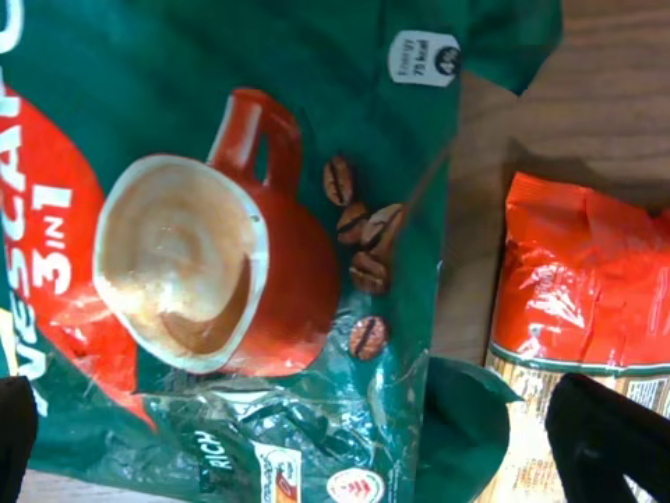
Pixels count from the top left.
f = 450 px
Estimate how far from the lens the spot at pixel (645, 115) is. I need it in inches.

7.8 in

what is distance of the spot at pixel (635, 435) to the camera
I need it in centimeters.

7.4 cm

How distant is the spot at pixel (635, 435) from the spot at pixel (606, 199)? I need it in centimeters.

14.6 cm

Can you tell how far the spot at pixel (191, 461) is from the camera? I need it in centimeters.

13.5 cm

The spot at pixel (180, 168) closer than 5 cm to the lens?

no

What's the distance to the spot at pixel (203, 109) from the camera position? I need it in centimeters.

10.4 cm

